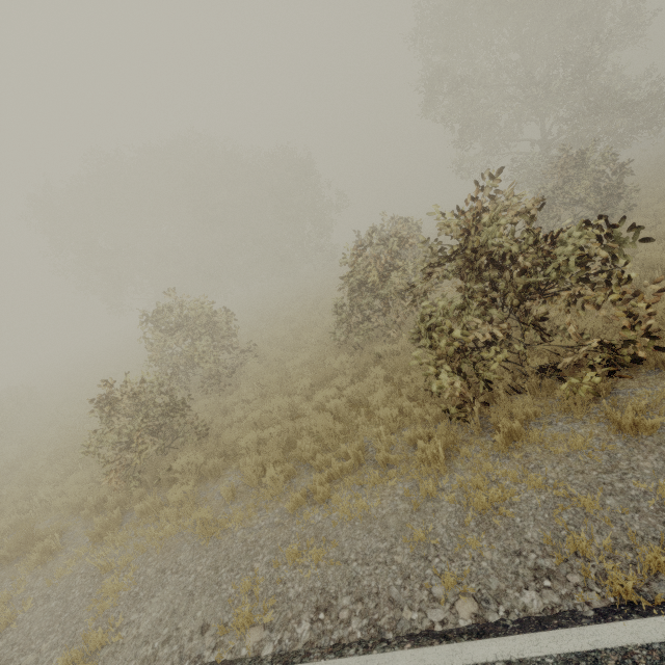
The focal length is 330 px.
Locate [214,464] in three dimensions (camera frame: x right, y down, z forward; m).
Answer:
(-2.55, 2.87, 7.20)

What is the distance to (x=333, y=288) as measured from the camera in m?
21.2

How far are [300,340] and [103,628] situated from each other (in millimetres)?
9707

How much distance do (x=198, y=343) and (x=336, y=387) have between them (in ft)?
17.4

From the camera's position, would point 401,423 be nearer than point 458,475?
No

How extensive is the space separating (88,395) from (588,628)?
73.0 feet

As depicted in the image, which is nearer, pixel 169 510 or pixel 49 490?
pixel 169 510

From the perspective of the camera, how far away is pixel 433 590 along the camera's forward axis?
3521 mm

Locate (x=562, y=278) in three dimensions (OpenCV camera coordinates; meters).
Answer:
(3.58, -0.83, 5.17)

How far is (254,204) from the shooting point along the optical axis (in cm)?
3225

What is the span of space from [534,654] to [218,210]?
3229cm

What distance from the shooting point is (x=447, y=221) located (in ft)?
16.9

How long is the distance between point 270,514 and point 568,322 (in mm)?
5600

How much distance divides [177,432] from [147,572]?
4.27 meters

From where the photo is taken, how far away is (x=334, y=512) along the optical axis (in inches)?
195

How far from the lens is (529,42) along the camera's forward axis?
21406mm

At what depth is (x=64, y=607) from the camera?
16.9ft

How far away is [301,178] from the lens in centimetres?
2938

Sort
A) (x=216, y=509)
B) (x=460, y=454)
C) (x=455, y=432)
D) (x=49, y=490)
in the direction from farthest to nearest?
1. (x=49, y=490)
2. (x=216, y=509)
3. (x=455, y=432)
4. (x=460, y=454)

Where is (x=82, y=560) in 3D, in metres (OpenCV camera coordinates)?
(-4.50, 4.11, 5.99)

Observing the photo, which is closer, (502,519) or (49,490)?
(502,519)

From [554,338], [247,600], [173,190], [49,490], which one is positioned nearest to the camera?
[247,600]
